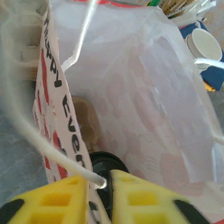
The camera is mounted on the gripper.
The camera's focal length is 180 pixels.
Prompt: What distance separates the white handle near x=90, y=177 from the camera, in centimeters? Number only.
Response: 8.3

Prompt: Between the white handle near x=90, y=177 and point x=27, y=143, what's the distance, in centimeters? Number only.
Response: 28.8

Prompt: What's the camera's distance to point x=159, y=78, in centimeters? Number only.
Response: 20.8

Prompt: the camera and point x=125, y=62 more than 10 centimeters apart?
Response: Yes.

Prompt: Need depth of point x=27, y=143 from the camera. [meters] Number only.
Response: 0.328

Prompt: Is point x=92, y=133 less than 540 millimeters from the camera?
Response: Yes.

